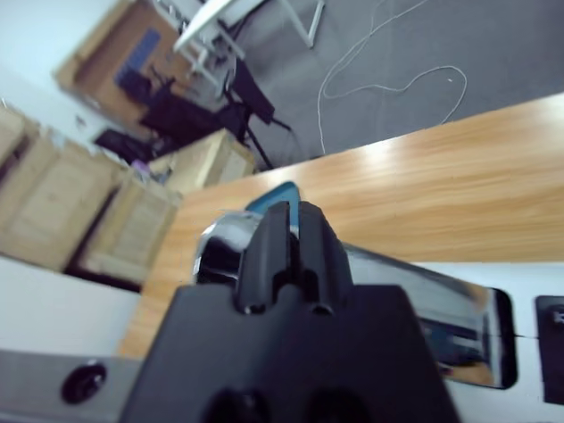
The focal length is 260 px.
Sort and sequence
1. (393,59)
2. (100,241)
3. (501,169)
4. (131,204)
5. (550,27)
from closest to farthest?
(501,169) → (100,241) → (131,204) → (550,27) → (393,59)

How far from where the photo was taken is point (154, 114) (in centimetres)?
161.8

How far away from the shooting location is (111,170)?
3.662 feet

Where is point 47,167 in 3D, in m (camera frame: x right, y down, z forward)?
(-0.837, -0.158, 0.962)

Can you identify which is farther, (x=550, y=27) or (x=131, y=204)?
(x=550, y=27)

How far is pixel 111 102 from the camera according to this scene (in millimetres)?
3237

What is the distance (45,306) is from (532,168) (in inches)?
44.47

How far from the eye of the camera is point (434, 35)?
1.687 m

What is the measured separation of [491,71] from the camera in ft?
4.311

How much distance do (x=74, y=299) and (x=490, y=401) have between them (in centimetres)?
100.1

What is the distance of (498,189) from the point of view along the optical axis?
358mm

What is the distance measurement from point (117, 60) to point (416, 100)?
3.516 m

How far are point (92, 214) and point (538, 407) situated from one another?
4.043 ft

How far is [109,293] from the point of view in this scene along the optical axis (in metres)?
0.856

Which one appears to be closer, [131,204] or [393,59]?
[131,204]

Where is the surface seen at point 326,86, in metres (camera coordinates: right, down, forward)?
(0.360, -1.020, 2.194)

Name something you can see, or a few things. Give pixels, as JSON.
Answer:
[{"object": "shiny chrome lever", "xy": [220, 251]}]

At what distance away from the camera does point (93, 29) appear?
3.172 meters
